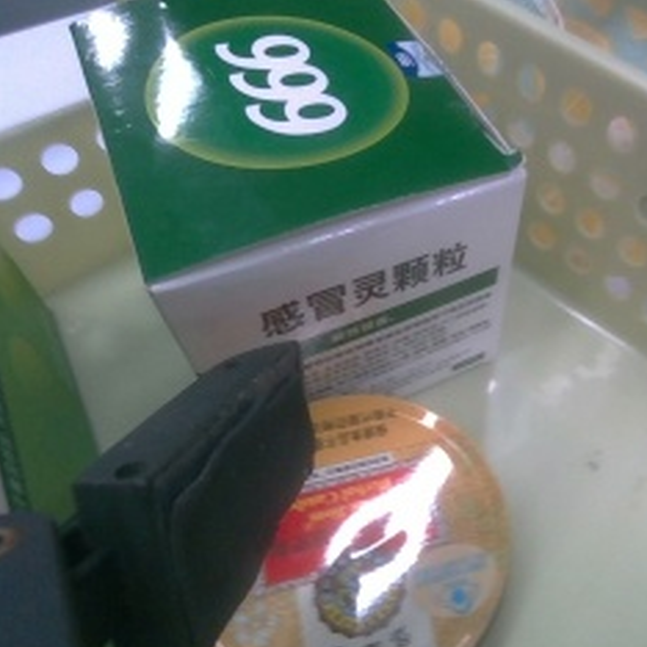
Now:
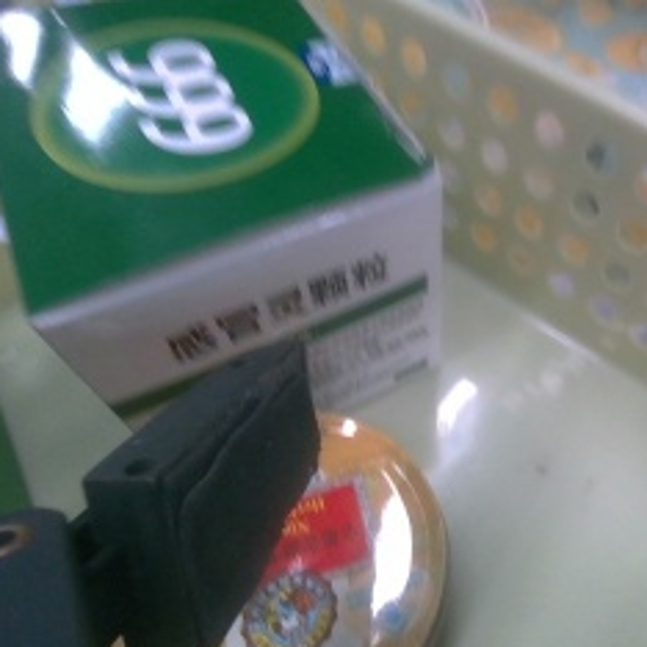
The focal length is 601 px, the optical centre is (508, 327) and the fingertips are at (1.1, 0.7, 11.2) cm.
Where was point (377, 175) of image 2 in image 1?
[465, 165]
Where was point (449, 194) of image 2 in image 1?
[526, 189]
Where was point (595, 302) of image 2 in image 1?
out of view
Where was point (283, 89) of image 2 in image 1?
[375, 80]
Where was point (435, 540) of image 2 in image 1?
[499, 524]
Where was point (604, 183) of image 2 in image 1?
out of view
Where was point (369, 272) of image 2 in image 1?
[448, 259]
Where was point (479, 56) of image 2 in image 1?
[556, 59]
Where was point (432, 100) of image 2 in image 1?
[504, 101]
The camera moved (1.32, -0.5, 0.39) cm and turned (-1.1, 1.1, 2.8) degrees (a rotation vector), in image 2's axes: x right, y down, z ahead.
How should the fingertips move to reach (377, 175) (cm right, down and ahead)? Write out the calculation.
Same point in image 1: (465, 165)
Lens distortion: small
Corrected for the turn = (465, 165) rotated by (1.1, -1.1, -2.8) degrees = (445, 155)
Shift in x = 445 - 377 = 68 px
Pixels from centre = 445 - 508 = -63 px
Depth = (focal length · move right - pixels from centre · move ahead) / shift = (601 · 1.32 - (-63) · 0.39) / 68 = (793.32 - (-24.57)) / 68 = 817.89 / 68 = 12.0 cm
Right of the camera = (x - centre x) · depth / focal length = (377 - 508) · 12.0 / 601 = -2.6 cm
Down from the camera = (y - centre y) · depth / focal length = (175 - 327) · 12.0 / 601 = -3.0 cm
From the fingertips = (right, down, depth) - fingertips = (-2.6, -3.0, 12.0) - (1.1, 0.7, 11.2) = (-3.7, -3.7, 0.8) cm
Between the fingers? no
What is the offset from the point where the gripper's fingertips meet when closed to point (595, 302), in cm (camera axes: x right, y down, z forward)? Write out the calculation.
Same point in image 1: out of view, so can't triangulate
Estimated depth ≈ 17.7 cm
Right of the camera = (x - centre x) · depth / focal length = (595 - 508) · 17.7 / 601 = 2.6 cm
Down from the camera = (y - centre y) · depth / focal length = (302 - 327) · 17.7 / 601 = -0.7 cm
From the fingertips = (right, down, depth) - fingertips = (2.6, -0.7, 17.7) - (1.1, 0.7, 11.2) = (1.5, -1.4, 6.5) cm
Between the fingers? no
